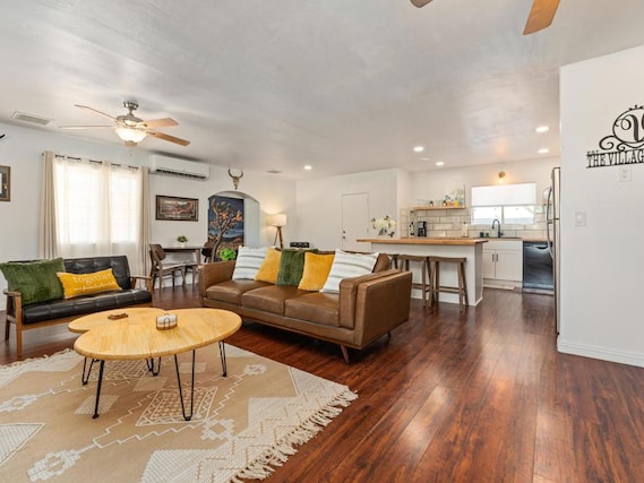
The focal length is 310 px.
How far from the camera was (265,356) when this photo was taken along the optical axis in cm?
267

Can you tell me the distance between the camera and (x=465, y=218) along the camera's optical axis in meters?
6.76

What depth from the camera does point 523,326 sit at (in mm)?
3377

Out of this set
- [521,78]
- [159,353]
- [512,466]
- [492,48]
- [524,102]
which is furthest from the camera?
[524,102]

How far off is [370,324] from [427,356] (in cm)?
60

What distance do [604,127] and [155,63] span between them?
3.78 meters

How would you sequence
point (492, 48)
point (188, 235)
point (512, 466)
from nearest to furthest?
point (512, 466) < point (492, 48) < point (188, 235)

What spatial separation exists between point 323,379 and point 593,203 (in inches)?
104

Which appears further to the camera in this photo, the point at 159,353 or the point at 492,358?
the point at 492,358

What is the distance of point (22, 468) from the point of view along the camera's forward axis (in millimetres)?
1443

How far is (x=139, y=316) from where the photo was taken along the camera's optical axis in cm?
243

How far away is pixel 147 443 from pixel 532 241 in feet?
19.9

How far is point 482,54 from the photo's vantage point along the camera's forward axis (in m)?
2.47

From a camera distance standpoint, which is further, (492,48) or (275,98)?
(275,98)

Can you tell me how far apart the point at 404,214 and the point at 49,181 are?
6.35 metres

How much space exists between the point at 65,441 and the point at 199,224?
5.36 meters

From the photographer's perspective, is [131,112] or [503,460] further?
[131,112]

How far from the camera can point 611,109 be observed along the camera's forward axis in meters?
2.44

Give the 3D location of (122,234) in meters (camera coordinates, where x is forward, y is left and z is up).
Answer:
(5.45, 3.37, 0.12)

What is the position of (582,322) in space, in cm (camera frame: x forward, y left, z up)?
(259, -225, -70)

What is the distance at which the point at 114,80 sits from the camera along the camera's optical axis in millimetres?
2992

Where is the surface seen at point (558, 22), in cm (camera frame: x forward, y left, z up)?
(207, -163, 151)

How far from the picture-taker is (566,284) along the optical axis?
8.75 feet
